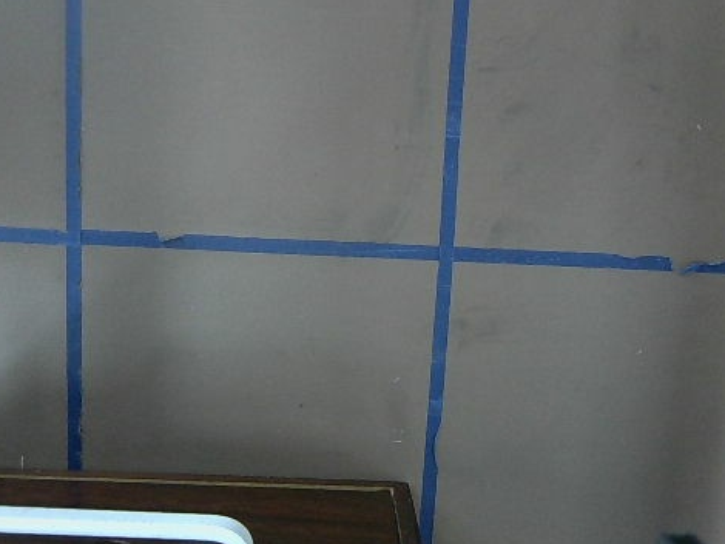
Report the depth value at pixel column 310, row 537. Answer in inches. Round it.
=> 16 in.
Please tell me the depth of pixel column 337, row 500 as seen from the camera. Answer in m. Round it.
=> 0.46 m.
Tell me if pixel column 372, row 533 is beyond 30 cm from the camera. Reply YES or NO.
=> YES.
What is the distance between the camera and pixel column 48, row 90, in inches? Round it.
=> 18 in.
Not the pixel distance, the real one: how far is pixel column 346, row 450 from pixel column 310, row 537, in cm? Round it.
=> 9 cm.
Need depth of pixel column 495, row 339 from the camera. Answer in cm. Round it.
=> 48 cm.
